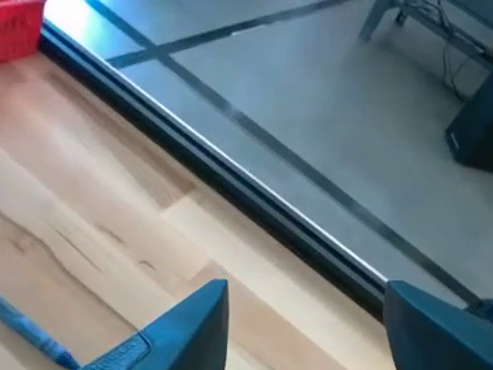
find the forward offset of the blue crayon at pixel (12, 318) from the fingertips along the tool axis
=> 4 in
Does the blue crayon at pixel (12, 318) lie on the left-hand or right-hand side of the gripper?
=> Left
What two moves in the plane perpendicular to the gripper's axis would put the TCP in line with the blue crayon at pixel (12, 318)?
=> Left: 6 in and down: 3 in
